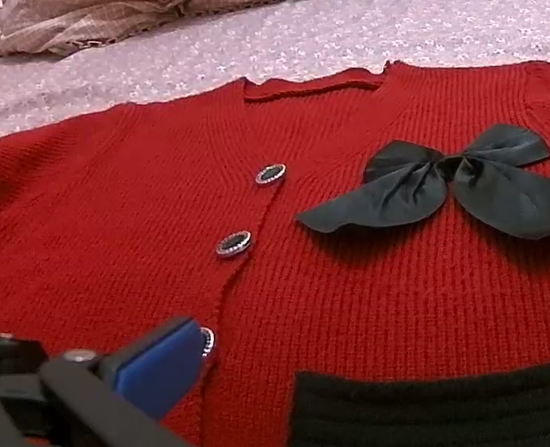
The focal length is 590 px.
### what is distance of point (47, 254) to the camera
(in mm)
About 371 millimeters

### I need the actual distance from point (383, 207) to point (368, 408), not the on-screen one. (in mm)
About 131 millimeters

### What's the straight distance from point (47, 254) over to point (51, 40)? (in mm)
About 560 millimeters

